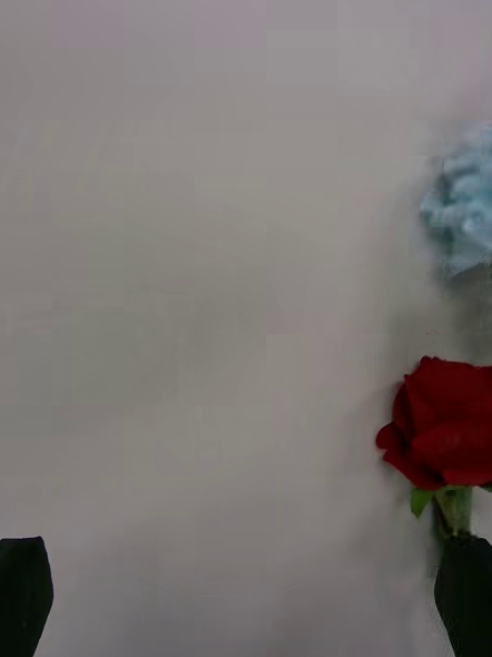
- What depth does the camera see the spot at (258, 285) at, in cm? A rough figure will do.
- Maybe 23 cm.
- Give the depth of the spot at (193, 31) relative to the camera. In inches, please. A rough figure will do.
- 9 in.
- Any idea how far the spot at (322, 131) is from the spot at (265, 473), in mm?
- Best guess: 203 mm.
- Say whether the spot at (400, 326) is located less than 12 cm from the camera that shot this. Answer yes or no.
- No
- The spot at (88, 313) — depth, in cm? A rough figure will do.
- About 19 cm.
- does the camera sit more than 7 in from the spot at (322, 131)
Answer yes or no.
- Yes
